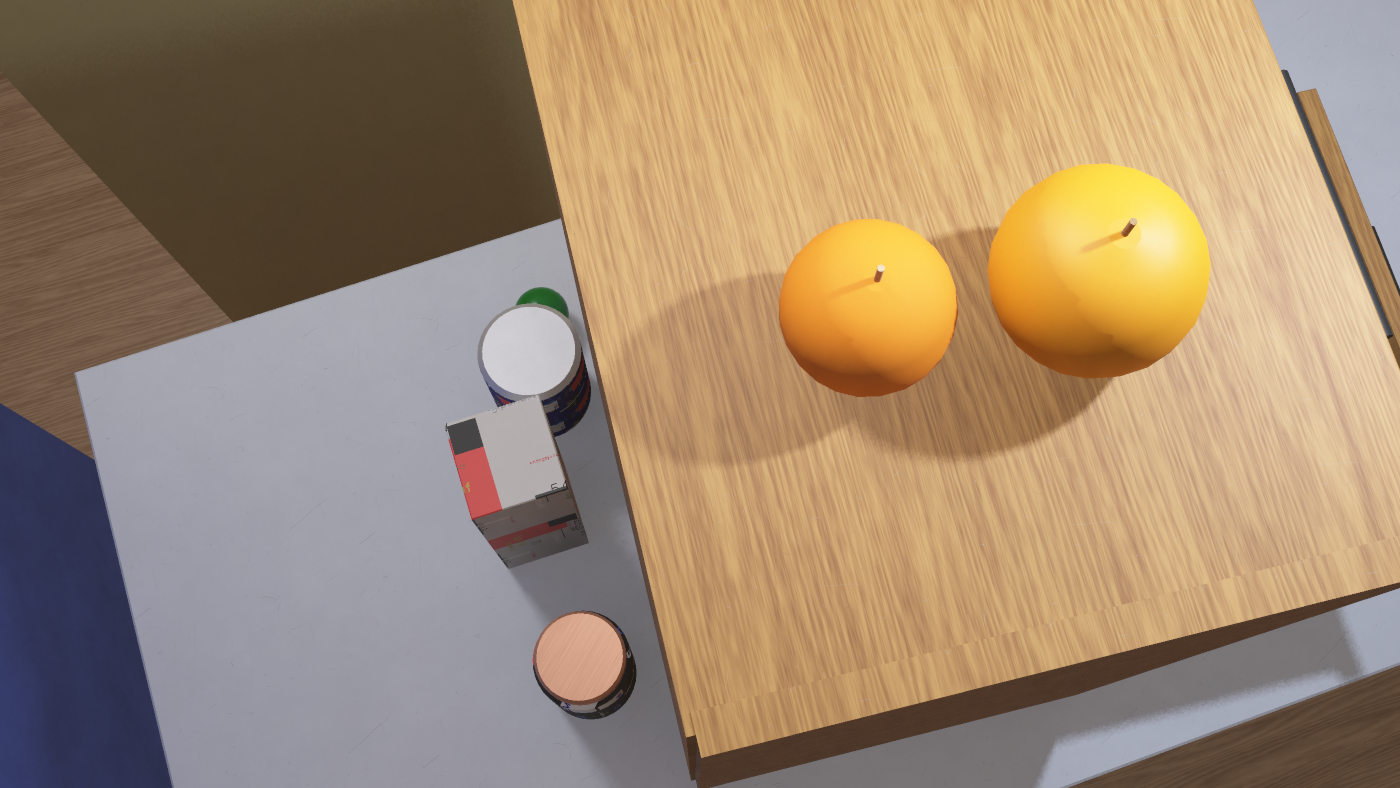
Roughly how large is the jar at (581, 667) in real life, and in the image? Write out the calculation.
Real span ~ 6.4 cm
Edges: (550, 699), (620, 629)
Apparent span = sqrt((620 - 550)**2 + (699 - 629)**2) = 99 px
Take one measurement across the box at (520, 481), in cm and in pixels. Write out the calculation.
Real span ~ 6.6 cm
Edges: (466, 499), (565, 468)
Apparent span = sqrt((565 - 466)**2 + (499 - 468)**2) = 104 px
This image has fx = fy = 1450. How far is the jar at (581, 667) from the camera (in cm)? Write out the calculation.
Distance from the camera = focal length * real span / apparent span = 1450 * 6.4 / 99 = 93.7 cm
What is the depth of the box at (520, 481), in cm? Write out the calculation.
Distance from the camera = focal length * real span / apparent span = 1450 * 6.6 / 104 = 92.0 cm
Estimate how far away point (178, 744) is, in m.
1.060
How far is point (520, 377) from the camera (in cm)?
102.4
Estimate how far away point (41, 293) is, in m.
1.937
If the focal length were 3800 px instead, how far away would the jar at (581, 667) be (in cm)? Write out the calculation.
Distance from the camera = focal length * real span / apparent span = 3800 * 6.4 / 99 = 245.7 cm
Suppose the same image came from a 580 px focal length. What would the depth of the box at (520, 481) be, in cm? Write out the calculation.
Distance from the camera = focal length * real span / apparent span = 580 * 6.6 / 104 = 36.8 cm
